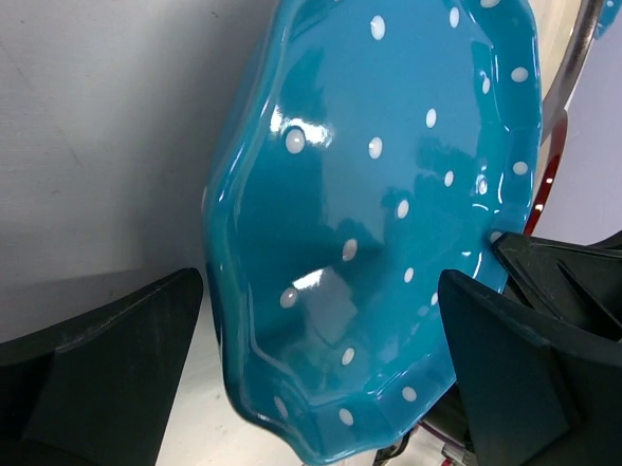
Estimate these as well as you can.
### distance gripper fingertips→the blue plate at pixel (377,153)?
58 millimeters

